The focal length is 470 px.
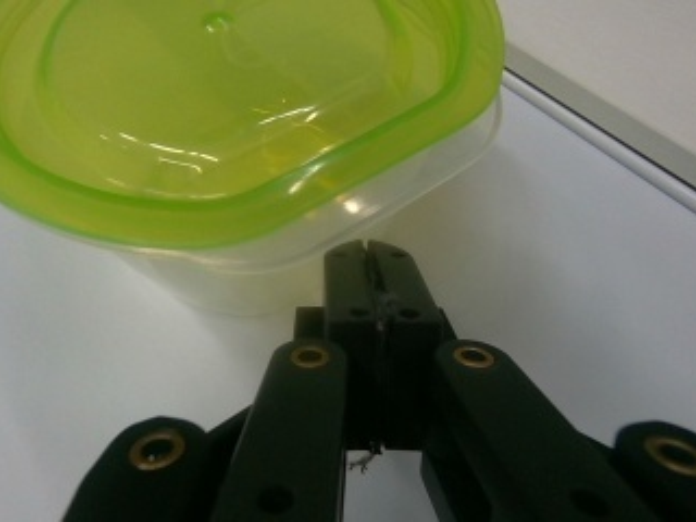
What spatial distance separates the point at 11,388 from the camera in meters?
0.111

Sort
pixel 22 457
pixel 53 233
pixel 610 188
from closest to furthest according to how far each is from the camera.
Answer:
pixel 22 457 < pixel 53 233 < pixel 610 188

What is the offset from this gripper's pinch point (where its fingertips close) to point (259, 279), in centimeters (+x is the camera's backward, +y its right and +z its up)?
(-0.1, -2.3, 0.4)

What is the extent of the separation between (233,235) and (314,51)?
0.298 feet

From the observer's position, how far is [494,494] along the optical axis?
2.18 inches

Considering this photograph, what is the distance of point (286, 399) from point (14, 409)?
8.7cm

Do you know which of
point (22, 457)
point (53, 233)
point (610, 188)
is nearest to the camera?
point (22, 457)

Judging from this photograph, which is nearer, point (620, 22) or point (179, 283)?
point (179, 283)

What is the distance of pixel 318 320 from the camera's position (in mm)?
88

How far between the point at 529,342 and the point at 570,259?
0.097 ft

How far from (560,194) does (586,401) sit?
0.063 m

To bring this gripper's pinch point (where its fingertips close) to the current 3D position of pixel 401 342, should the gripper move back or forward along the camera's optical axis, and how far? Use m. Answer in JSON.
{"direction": "back", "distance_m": 0.035}

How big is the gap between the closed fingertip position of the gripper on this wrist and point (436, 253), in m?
0.035

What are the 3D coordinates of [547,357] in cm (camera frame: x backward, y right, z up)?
(-12.1, 4.9, -2.4)

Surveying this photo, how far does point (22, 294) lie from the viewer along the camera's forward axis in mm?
124

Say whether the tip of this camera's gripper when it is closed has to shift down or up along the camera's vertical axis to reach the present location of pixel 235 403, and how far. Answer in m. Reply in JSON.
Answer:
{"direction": "down", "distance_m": 0.026}

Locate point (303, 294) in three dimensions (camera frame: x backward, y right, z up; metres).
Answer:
(-0.111, -0.011, -0.008)

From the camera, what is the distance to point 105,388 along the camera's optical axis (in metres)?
0.112

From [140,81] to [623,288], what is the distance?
16.9 cm

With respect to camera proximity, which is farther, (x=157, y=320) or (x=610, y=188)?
(x=610, y=188)

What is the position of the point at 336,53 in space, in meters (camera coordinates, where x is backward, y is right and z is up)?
(-0.168, -0.005, 0.074)

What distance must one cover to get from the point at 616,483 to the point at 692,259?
0.363 ft

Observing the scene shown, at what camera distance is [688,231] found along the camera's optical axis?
14.1 centimetres

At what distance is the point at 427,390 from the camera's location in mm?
78

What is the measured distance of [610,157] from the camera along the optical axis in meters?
0.155

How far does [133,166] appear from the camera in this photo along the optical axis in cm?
13.9
